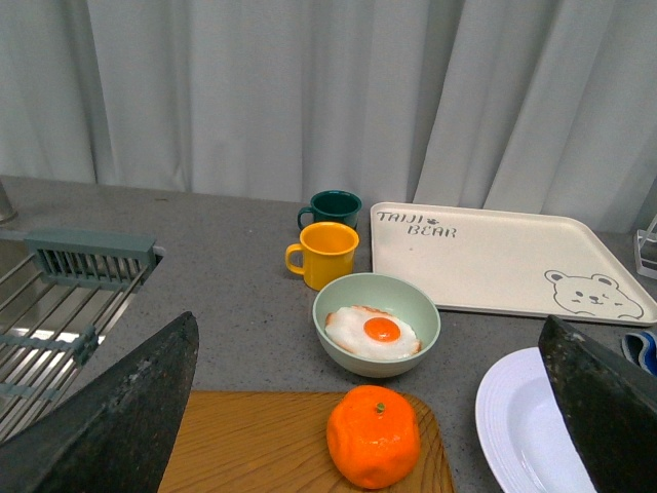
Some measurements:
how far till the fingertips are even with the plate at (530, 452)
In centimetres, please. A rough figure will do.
Approximately 14 cm.
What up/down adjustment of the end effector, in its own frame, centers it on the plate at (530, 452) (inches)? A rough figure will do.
11 in down.
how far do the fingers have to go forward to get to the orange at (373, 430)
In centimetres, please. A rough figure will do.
Approximately 12 cm.
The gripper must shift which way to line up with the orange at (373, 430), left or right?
Right.
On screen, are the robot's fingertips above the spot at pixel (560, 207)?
No.
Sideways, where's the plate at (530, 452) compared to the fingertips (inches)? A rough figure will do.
7 in to the right.
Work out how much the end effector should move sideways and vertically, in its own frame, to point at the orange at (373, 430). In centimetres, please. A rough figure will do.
2 cm to the right, then 20 cm down.
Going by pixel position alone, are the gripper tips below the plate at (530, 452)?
No.
